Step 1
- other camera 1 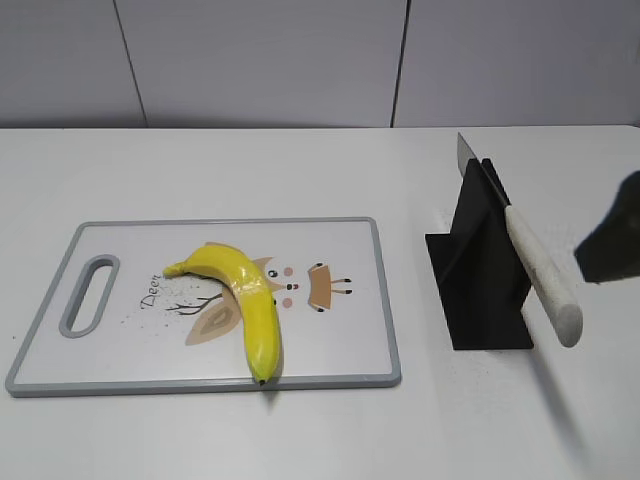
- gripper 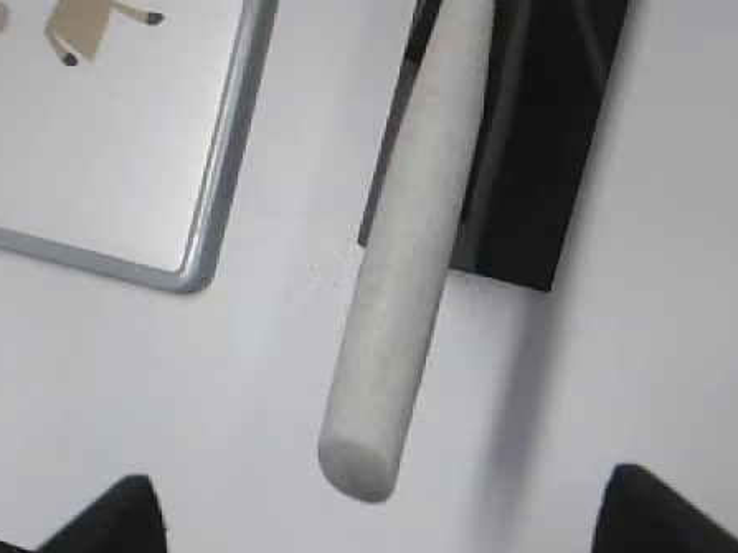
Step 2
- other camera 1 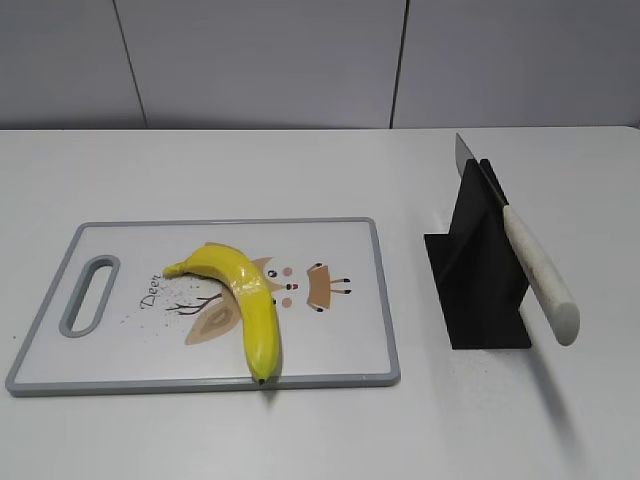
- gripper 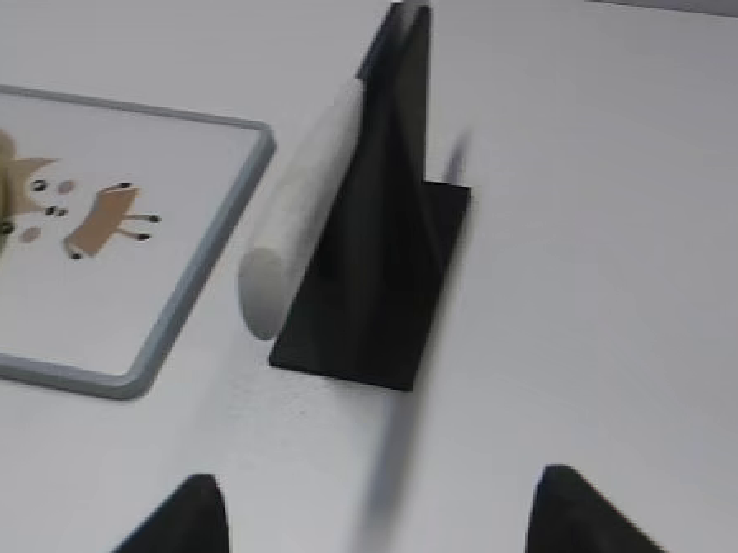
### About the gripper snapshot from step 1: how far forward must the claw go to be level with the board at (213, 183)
approx. 23.1 cm

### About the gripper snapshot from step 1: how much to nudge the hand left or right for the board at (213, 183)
left: 6.3 cm

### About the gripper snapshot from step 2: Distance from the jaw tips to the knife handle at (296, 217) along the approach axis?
approx. 17.3 cm

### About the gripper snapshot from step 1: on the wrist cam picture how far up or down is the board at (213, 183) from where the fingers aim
up: 0.5 cm

